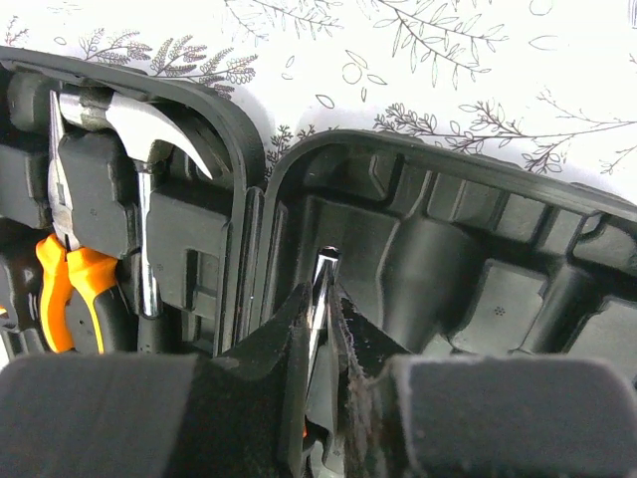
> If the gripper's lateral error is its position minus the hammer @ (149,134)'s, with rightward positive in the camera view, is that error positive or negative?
Positive.
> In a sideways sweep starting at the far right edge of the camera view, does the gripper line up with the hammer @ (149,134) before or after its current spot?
After.
